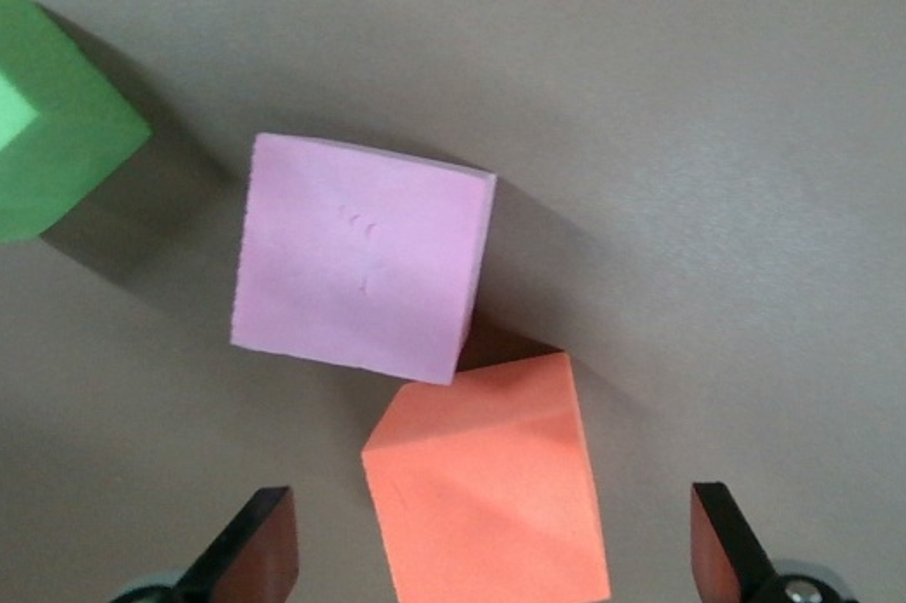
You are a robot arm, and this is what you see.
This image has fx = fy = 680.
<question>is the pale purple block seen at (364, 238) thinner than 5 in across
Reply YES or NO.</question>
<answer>YES.</answer>
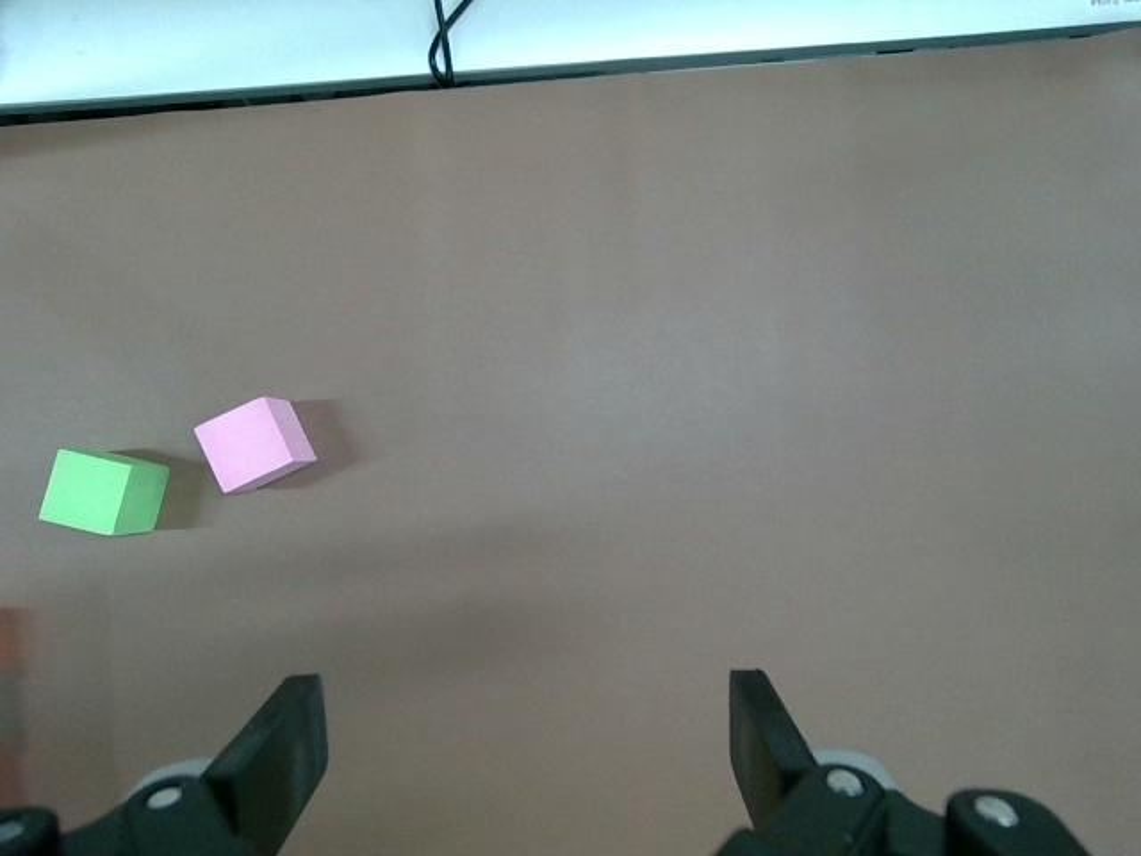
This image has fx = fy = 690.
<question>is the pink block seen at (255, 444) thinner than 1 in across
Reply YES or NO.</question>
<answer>NO.</answer>
